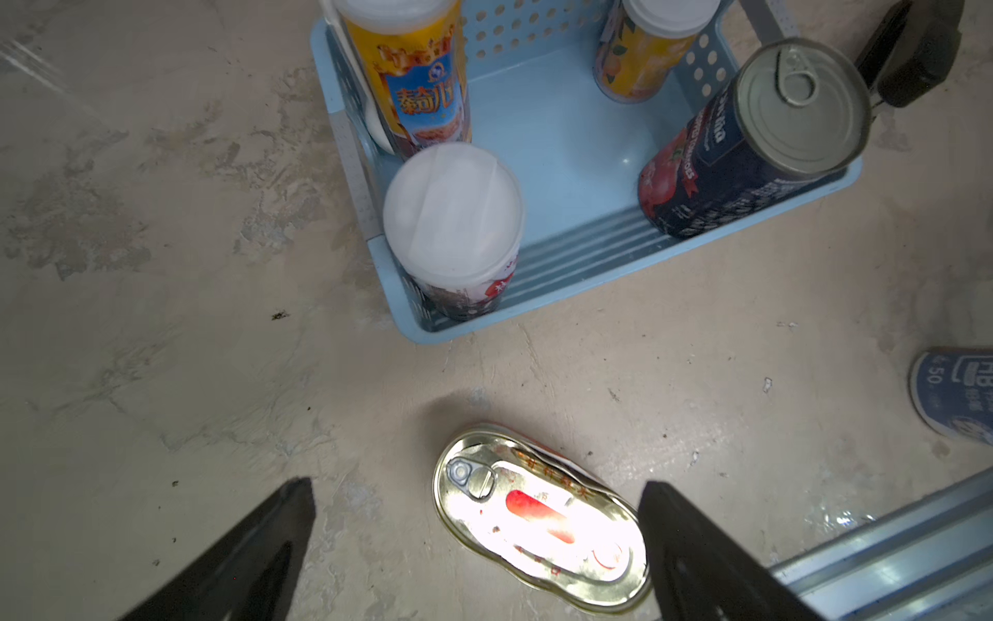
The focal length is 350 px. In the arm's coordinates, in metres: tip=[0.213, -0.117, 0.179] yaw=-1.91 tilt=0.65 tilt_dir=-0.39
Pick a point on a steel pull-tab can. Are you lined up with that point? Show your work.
Steel pull-tab can: at (529, 512)
Going straight down, the gripper lands at: (472, 416)
Error right in the image ≈ 0.034 m
Error up in the image ≈ -0.048 m
Image right, in the arm's axes = (cos(yaw), sin(yaw)) = (cos(-1.91), sin(-1.91)) = (-0.333, -0.943)
Image up, in the arm's axes = (-sin(yaw), cos(yaw)) = (0.943, -0.333)
Move = error right × image right + error up × image up = 0.034 × (-0.333, -0.943) + (-0.048) × (0.943, -0.333) = (-0.057, -0.016) m
Goal = tip + move = (0.213, -0.117) + (-0.057, -0.016) = (0.156, -0.133) m
Length of the move = √((-0.057)² + (-0.016)²) = 0.059 m
Lined up (within 0.02 m)? 0.059 ≥ 0.02, so no
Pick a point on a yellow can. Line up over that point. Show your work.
Yellow can: at (649, 31)
Going straight down, the gripper lands at: (472, 416)
Error right in the image ≈ 0.119 m
Error up in the image ≈ 0.241 m
Image right, in the arm's axes = (cos(yaw), sin(yaw)) = (cos(-1.91), sin(-1.91)) = (-0.333, -0.943)
Image up, in the arm's axes = (-sin(yaw), cos(yaw)) = (0.943, -0.333)
Move = error right × image right + error up × image up = 0.119 × (-0.333, -0.943) + 0.241 × (0.943, -0.333) = (0.188, -0.192) m
Goal = tip + move = (0.213, -0.117) + (0.188, -0.192) = (0.401, -0.309) m
Length of the move = √(0.188² + (-0.192)²) = 0.269 m
Lined up before moving (within 0.02 m)? 0.269 ≥ 0.02, so no
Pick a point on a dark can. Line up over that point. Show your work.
Dark can: at (781, 130)
Going straight down, the gripper lands at: (472, 416)
Error right in the image ≈ 0.156 m
Error up in the image ≈ 0.144 m
Image right, in the arm's axes = (cos(yaw), sin(yaw)) = (cos(-1.91), sin(-1.91)) = (-0.333, -0.943)
Image up, in the arm's axes = (-sin(yaw), cos(yaw)) = (0.943, -0.333)
Move = error right × image right + error up × image up = 0.156 × (-0.333, -0.943) + 0.144 × (0.943, -0.333) = (0.084, -0.195) m
Goal = tip + move = (0.213, -0.117) + (0.084, -0.195) = (0.297, -0.312) m
Length of the move = √(0.084² + (-0.195)²) = 0.212 m
Lined up before moving (within 0.02 m)? 0.212 ≥ 0.02, so no
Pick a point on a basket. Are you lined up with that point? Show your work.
Basket: at (577, 143)
Going straight down, the gripper lands at: (472, 416)
Error right in the image ≈ 0.089 m
Error up in the image ≈ 0.208 m
Image right, in the arm's axes = (cos(yaw), sin(yaw)) = (cos(-1.91), sin(-1.91)) = (-0.333, -0.943)
Image up, in the arm's axes = (-sin(yaw), cos(yaw)) = (0.943, -0.333)
Move = error right × image right + error up × image up = 0.089 × (-0.333, -0.943) + 0.208 × (0.943, -0.333) = (0.167, -0.153) m
Goal = tip + move = (0.213, -0.117) + (0.167, -0.153) = (0.380, -0.270) m
Length of the move = √(0.167² + (-0.153)²) = 0.226 m
Lined up (within 0.02 m)? 0.226 ≥ 0.02, so no
